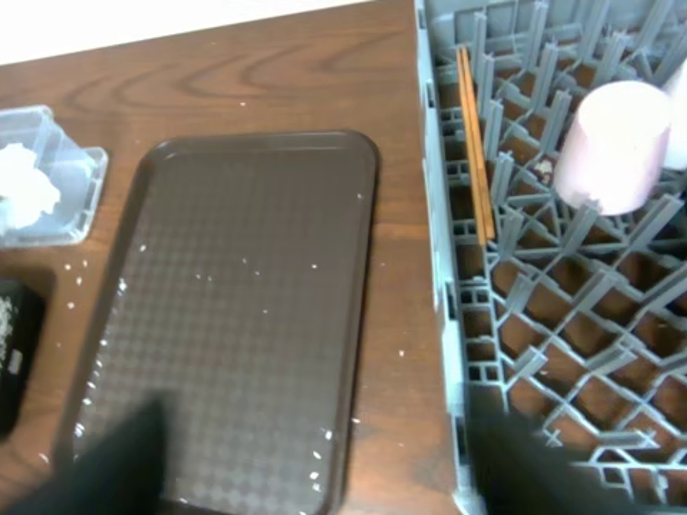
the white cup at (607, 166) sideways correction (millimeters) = 214 right
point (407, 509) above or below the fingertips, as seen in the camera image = below
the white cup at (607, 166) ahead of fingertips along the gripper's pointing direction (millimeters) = 260
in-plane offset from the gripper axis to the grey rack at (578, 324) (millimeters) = 227 right; 144 down
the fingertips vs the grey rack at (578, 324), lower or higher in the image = lower
